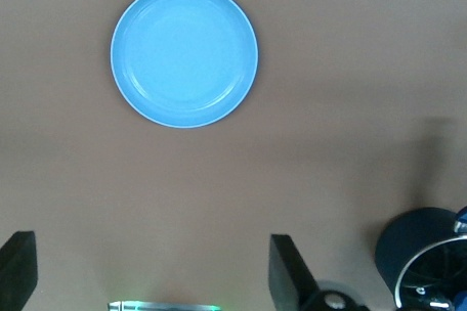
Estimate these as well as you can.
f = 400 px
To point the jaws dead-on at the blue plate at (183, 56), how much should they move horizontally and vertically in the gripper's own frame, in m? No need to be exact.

Slide 0.02 meters right and 0.07 meters up.

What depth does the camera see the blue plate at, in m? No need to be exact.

Its depth is about 0.56 meters.

